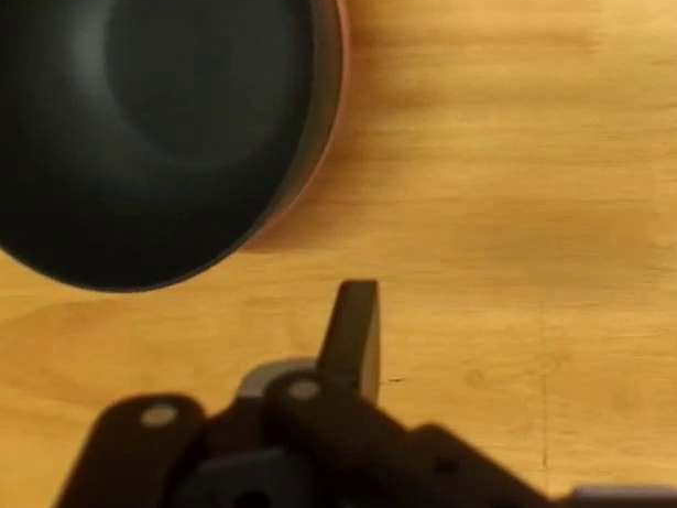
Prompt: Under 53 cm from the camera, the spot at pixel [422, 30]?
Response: yep

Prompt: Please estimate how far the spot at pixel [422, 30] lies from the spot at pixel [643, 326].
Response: around 16.3 cm

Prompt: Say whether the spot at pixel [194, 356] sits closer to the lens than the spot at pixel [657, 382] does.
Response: nope

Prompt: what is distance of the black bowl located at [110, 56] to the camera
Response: around 35.9 cm

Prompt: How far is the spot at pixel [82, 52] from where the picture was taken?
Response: around 35.6 cm

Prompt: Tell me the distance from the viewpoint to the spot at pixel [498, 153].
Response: around 34.3 cm

